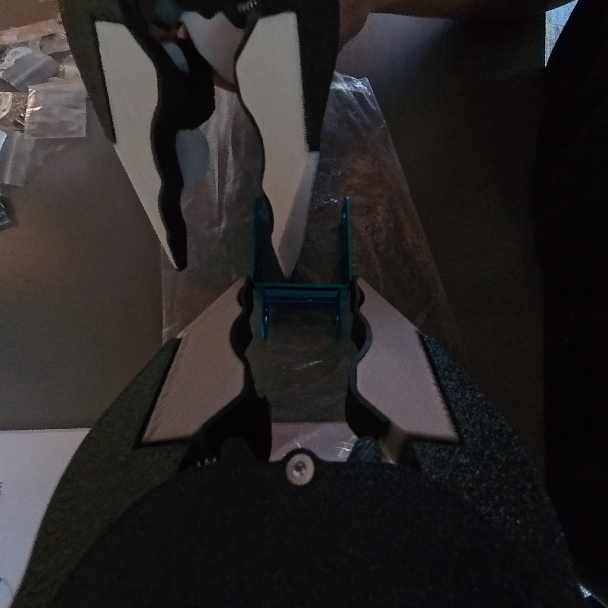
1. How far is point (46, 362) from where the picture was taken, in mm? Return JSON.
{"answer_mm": 150}
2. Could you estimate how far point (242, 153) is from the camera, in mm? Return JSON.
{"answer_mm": 192}
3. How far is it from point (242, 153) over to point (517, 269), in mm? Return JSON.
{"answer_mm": 209}
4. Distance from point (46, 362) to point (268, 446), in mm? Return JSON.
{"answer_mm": 139}
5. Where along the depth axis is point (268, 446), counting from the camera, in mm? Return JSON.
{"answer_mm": 137}
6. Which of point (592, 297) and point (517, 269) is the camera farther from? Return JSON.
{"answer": "point (517, 269)"}
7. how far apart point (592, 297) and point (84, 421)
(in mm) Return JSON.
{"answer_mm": 282}
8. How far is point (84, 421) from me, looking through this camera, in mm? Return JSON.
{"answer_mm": 141}
